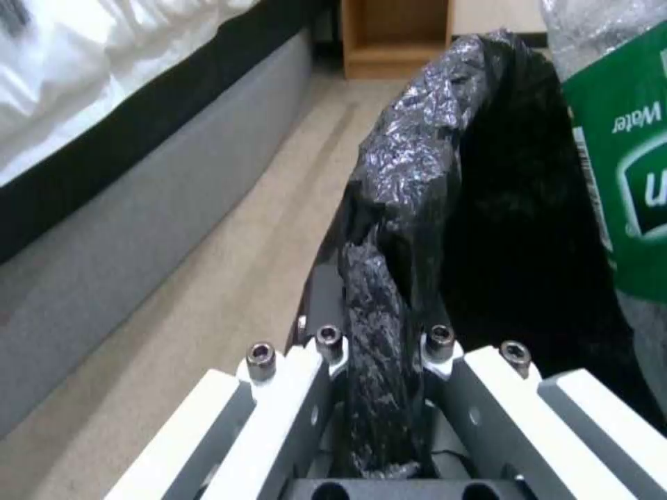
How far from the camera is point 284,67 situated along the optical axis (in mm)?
1042

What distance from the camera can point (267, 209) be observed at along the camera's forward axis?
0.81 metres

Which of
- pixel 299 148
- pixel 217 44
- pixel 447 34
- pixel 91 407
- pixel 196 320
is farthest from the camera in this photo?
pixel 447 34

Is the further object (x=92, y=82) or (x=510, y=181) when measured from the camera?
(x=92, y=82)

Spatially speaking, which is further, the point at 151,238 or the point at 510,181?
the point at 151,238

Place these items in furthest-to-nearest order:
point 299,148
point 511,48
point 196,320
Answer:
point 299,148 → point 196,320 → point 511,48

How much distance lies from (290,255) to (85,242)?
1.117ft

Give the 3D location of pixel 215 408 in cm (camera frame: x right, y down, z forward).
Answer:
(-2.8, 2.7, 7.8)

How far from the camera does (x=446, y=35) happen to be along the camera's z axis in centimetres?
125.8

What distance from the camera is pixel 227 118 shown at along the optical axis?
779 millimetres

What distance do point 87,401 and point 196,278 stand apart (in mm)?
231

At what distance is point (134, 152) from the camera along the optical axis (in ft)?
1.86

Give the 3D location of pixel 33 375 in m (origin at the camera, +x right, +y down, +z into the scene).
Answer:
(-0.438, 0.132, 0.492)

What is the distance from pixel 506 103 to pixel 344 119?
3.314 feet

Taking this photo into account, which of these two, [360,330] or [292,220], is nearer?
[360,330]

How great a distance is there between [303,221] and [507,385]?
69.9cm

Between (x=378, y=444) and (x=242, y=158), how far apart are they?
32.23 inches

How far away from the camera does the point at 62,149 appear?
448 mm

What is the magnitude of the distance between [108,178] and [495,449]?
61.3 centimetres

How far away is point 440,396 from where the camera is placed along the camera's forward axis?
0.319ft

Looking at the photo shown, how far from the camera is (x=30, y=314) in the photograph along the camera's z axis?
1.544 ft

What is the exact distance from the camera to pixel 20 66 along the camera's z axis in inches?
14.05

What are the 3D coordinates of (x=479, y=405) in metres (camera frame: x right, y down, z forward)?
(0.034, 0.027, 0.081)
